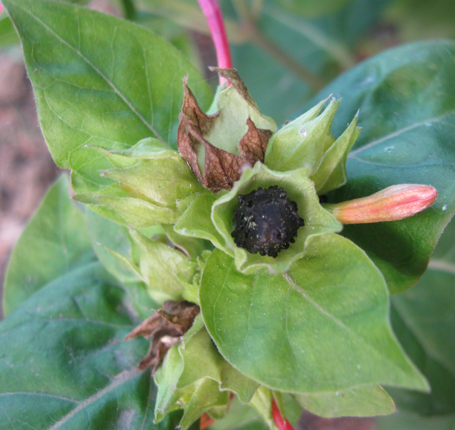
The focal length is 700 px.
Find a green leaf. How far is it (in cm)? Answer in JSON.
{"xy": [307, 321], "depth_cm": 6.2}
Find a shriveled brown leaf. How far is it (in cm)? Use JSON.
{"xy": [214, 155], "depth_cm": 6.2}
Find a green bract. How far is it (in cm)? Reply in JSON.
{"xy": [230, 203], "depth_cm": 6.3}
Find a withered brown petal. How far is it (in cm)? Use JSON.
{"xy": [164, 330], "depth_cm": 7.5}
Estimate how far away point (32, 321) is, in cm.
8.0
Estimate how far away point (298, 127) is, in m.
0.064
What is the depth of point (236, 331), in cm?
6.2
